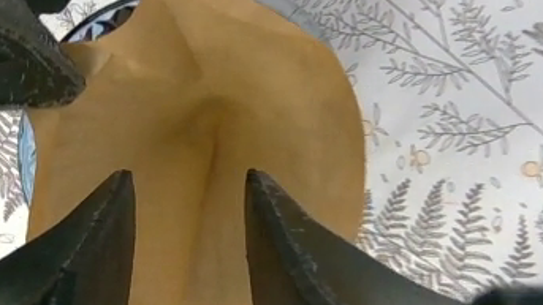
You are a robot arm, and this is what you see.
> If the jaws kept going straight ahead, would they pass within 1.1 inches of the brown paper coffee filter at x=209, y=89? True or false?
true
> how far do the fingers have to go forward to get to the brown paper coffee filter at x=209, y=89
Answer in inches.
1.8
